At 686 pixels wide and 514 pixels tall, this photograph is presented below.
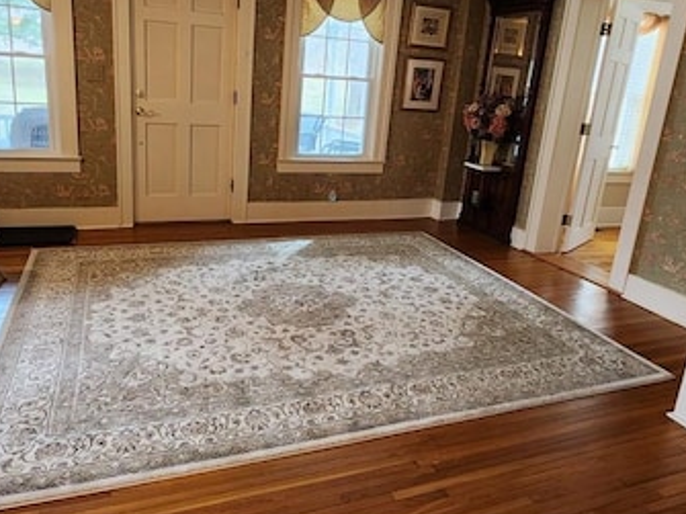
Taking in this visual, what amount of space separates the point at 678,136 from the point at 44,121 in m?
4.35

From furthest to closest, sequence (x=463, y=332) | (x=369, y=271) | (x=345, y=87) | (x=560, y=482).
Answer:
(x=345, y=87) > (x=369, y=271) > (x=463, y=332) > (x=560, y=482)

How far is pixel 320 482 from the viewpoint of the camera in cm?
188

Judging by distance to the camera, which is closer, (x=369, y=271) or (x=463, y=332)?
(x=463, y=332)

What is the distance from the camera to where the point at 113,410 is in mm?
2130

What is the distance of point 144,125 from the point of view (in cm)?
425

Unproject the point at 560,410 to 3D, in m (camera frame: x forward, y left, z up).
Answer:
(2.39, -0.92, -0.65)

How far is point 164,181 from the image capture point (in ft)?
14.7

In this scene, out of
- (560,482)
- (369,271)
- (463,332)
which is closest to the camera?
(560,482)

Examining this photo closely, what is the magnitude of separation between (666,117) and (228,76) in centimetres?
317

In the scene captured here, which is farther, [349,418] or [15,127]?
[15,127]

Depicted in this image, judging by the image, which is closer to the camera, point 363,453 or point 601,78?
point 363,453

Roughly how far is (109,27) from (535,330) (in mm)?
3569

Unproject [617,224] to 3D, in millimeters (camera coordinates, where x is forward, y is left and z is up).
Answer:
(5576, -2775, 344)

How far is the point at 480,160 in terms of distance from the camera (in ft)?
15.9

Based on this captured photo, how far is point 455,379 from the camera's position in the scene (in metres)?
2.53

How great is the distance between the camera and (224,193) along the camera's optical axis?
469cm

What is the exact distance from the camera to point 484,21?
4.91 m

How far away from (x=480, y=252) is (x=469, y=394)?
2175 mm

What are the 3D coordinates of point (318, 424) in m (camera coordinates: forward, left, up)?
(2.15, 0.10, -0.64)

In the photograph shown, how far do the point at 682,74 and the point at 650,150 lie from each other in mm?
483

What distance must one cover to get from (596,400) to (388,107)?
324cm

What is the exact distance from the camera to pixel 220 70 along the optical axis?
171 inches
